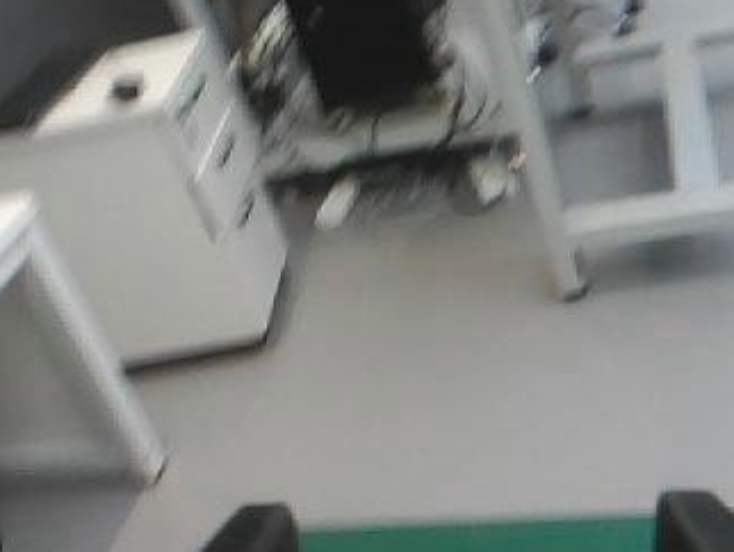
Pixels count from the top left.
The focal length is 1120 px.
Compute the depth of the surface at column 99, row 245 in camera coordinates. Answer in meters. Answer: 1.63 meters
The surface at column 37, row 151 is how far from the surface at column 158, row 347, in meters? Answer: 0.34 meters
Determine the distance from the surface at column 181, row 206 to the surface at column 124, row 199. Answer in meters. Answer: 0.08 meters
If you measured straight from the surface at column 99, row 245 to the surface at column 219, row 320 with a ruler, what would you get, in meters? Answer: 0.20 meters
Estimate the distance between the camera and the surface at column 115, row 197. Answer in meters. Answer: 1.59 meters
